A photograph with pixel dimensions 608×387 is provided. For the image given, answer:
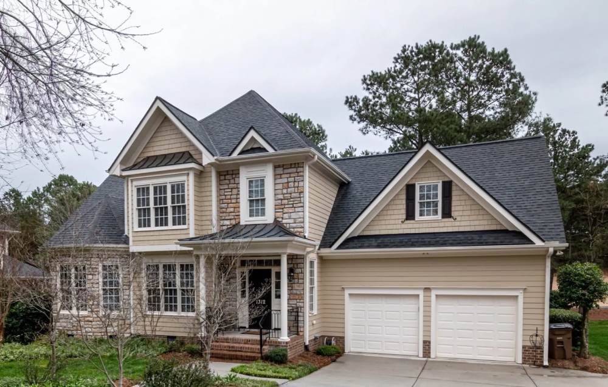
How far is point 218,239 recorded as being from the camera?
11.2 meters

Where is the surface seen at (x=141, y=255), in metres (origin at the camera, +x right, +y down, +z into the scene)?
(-5.29, 2.03, 14.06)

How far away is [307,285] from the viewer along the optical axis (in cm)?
1250

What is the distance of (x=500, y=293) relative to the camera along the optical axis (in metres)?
11.8

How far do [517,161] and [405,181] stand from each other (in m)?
4.02

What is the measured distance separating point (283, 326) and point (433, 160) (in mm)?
6583

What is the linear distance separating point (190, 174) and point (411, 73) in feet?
60.4

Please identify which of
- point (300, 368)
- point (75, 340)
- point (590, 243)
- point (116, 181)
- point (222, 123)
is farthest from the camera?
point (590, 243)

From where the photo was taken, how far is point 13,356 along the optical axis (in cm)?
1159

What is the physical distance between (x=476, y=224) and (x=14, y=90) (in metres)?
11.4

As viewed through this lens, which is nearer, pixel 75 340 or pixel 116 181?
pixel 75 340

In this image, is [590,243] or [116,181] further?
[590,243]

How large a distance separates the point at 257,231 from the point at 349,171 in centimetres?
546

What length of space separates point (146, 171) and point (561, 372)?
12893mm

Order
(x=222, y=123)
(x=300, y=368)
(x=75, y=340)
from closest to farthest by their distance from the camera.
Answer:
1. (x=300, y=368)
2. (x=75, y=340)
3. (x=222, y=123)

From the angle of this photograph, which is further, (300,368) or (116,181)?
(116,181)

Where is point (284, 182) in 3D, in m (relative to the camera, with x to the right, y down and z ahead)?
(-0.60, -0.32, 13.04)

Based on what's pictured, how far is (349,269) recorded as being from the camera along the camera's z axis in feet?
44.0

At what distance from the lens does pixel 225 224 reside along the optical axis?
44.6 feet

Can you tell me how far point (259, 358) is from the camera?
11.4 metres

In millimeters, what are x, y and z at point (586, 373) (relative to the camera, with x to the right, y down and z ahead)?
(6922, 4418, 10602)

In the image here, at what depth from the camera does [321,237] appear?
45.4 ft

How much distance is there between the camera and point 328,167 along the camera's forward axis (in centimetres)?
1395
